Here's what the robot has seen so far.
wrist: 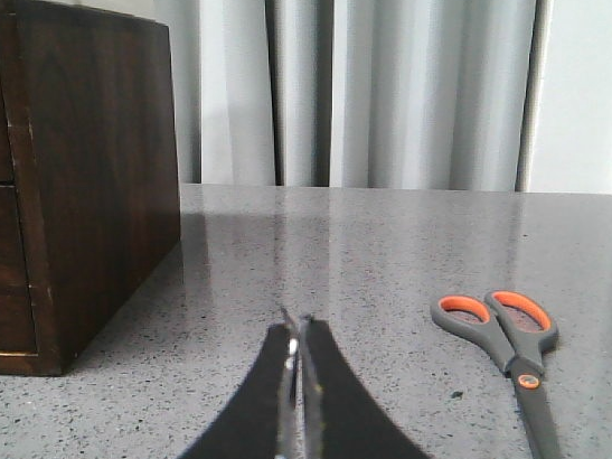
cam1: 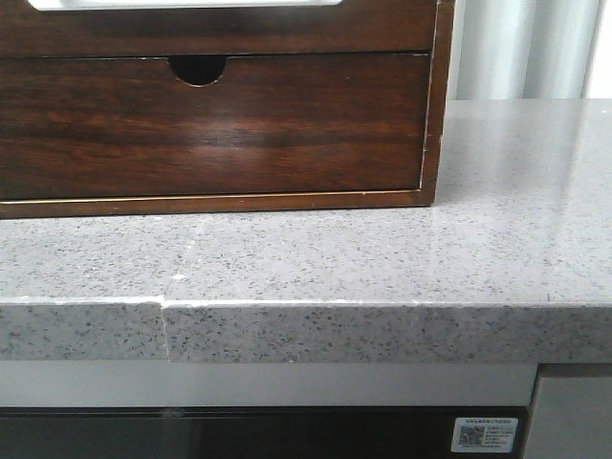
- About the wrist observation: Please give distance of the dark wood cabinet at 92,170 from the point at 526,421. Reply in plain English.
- The real-world distance between the dark wood cabinet at 92,170 and the point at 526,421 is approximately 285 millimetres.
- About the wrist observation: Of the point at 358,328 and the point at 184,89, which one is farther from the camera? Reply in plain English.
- Of the point at 184,89 and the point at 358,328, the more remote from the camera is the point at 184,89.
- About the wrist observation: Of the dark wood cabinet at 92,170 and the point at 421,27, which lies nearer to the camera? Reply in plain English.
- The nearer to the camera, of the dark wood cabinet at 92,170 and the point at 421,27, is the dark wood cabinet at 92,170.
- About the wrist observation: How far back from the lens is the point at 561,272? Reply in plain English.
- The depth of the point at 561,272 is 479 millimetres.
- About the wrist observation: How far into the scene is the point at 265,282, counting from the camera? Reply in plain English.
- The distance between the lens and the point at 265,282 is 450 millimetres.
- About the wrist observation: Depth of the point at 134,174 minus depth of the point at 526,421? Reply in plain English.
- Compared with the point at 526,421, the point at 134,174 is farther from the lens by 130 millimetres.
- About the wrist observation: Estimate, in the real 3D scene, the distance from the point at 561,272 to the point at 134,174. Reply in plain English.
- The point at 561,272 and the point at 134,174 are 364 millimetres apart.
